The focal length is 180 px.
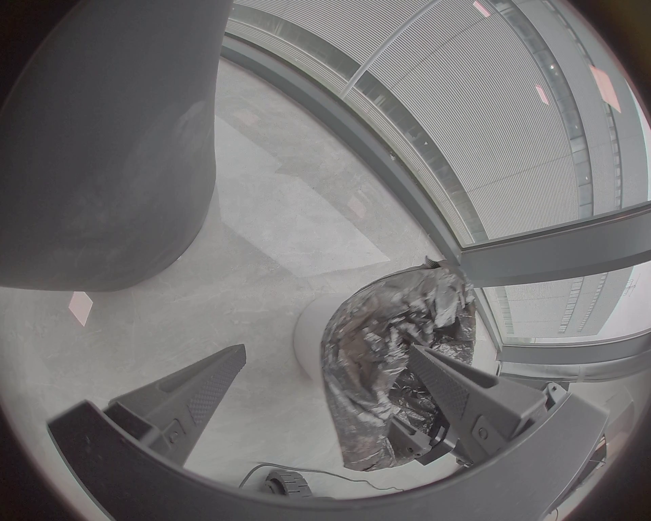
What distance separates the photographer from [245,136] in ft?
1.06

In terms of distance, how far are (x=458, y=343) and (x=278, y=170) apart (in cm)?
46.1

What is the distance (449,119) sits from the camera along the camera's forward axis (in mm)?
325

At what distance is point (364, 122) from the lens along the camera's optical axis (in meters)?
0.45

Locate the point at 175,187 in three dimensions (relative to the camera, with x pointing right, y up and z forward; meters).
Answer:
(-0.124, 0.061, 0.110)

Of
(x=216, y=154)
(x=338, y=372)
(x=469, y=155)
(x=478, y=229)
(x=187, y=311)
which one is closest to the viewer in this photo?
(x=338, y=372)

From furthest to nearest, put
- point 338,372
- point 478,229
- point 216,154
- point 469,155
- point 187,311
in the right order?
1. point 478,229
2. point 469,155
3. point 216,154
4. point 187,311
5. point 338,372

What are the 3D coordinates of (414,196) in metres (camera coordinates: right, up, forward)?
(0.290, 0.212, 0.520)

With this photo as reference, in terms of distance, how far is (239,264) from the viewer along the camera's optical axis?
11.49 inches

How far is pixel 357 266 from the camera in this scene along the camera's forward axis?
16.53 inches

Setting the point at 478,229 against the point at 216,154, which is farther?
the point at 478,229

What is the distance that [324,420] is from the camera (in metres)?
0.32

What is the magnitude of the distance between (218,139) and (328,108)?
0.31 m

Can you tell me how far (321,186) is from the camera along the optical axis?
401mm

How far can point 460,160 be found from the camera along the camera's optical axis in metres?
0.40

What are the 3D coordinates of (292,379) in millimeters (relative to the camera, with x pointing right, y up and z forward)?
(-65, -231, 305)

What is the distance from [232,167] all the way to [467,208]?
72.3 centimetres

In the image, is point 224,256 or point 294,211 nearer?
point 224,256

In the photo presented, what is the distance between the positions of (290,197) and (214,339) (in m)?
0.31

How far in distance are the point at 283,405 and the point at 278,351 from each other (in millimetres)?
119

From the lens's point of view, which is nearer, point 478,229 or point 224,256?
point 224,256

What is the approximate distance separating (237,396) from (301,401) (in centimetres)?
12.9

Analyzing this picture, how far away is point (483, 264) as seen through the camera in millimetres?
547
